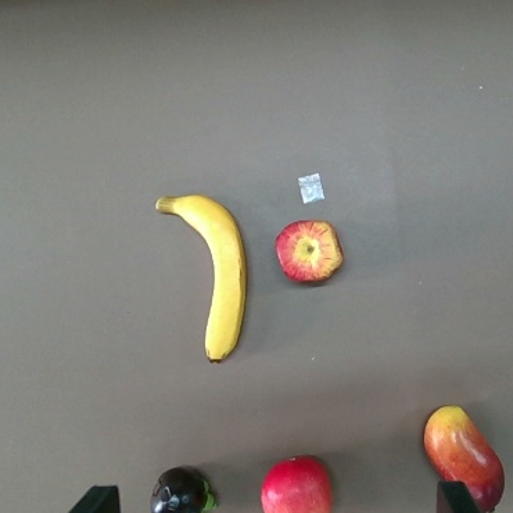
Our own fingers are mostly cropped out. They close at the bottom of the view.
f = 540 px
| TCP to the banana along tool axis | 42.0 centimeters. |
| end effector to the apple seen at (307, 244) axial | 38.5 centimeters. |
| shift to point the jaws at the apple seen at (307, 244) | Right by 0.0 centimeters, then up by 7.7 centimeters. |
